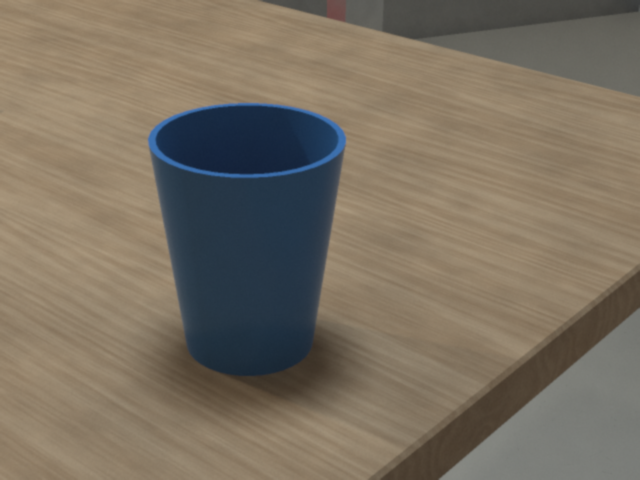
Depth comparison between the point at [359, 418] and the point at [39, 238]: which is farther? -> point at [39, 238]
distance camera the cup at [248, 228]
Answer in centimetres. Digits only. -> 43.6
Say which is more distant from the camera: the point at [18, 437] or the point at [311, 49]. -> point at [311, 49]
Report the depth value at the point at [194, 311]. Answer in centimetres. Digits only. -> 46.9
